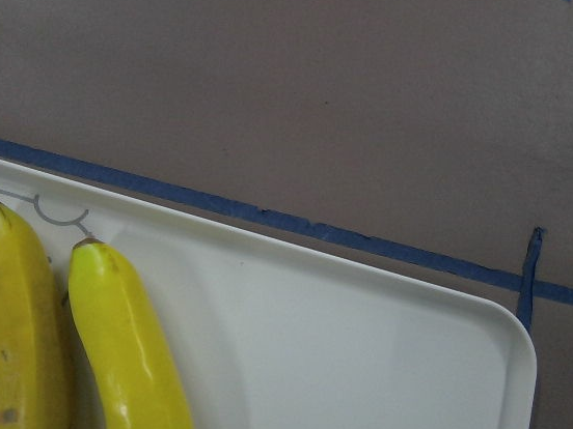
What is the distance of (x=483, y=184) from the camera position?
0.298 meters

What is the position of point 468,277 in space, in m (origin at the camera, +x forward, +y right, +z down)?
(0.284, 0.107, 0.037)

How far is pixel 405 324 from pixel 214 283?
0.110 metres

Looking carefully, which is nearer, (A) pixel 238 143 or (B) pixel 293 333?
(B) pixel 293 333

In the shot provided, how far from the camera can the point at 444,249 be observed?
0.287 m

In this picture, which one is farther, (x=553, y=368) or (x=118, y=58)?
(x=118, y=58)

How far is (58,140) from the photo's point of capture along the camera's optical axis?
0.928ft

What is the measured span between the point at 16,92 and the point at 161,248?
0.130 meters

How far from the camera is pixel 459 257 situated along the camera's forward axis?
0.940 feet

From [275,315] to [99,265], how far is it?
9.7 cm

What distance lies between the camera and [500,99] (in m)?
0.313

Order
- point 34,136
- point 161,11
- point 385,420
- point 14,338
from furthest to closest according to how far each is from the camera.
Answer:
point 161,11 > point 34,136 > point 385,420 > point 14,338

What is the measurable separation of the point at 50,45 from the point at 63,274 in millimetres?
142

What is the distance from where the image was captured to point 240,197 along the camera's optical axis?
0.931ft

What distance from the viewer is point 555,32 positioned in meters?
0.328

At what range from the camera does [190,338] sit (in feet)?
0.859

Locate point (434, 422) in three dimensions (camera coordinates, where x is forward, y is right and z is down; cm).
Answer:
(26.2, 8.1, 11.3)

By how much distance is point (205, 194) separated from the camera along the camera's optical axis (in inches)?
11.13

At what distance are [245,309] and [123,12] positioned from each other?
20.0cm

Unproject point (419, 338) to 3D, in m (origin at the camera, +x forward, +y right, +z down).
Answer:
(0.271, 0.075, 0.070)

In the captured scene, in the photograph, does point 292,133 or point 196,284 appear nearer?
point 196,284

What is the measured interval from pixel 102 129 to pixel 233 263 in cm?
11.2

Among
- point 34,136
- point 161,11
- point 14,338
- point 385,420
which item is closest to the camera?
point 14,338
